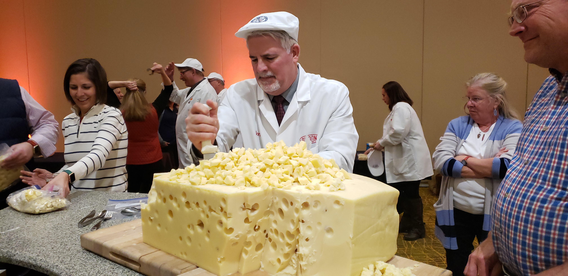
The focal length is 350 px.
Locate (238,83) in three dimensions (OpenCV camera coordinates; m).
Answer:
(-0.31, -0.36, 2.35)

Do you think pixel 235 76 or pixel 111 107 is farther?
pixel 235 76

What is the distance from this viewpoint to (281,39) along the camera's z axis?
1942 mm

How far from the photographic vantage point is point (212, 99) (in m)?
4.93

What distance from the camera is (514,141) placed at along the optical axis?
8.04 ft

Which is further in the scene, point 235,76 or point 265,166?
point 235,76

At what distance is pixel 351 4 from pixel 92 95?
5.36 meters

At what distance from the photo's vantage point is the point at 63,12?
24.3ft

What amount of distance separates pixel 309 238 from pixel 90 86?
2173 mm

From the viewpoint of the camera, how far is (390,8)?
6547 mm

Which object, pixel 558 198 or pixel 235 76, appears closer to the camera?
pixel 558 198

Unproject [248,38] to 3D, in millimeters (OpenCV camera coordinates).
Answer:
(-202, -563, 1993)

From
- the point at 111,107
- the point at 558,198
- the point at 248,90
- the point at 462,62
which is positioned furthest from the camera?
the point at 462,62

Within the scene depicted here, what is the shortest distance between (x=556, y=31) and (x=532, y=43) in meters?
0.10

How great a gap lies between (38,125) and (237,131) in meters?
1.61

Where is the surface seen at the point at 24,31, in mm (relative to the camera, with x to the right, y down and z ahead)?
(-5527, -2260, 7492)

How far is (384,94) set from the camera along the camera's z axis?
4.74 meters

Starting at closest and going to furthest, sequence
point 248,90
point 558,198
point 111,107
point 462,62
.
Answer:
point 558,198 → point 248,90 → point 111,107 → point 462,62

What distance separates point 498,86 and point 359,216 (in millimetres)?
2046

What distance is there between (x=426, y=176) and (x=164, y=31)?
19.1 feet

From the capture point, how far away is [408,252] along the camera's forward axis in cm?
380

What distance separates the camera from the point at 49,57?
7559mm

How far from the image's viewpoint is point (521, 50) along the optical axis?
6.11 m
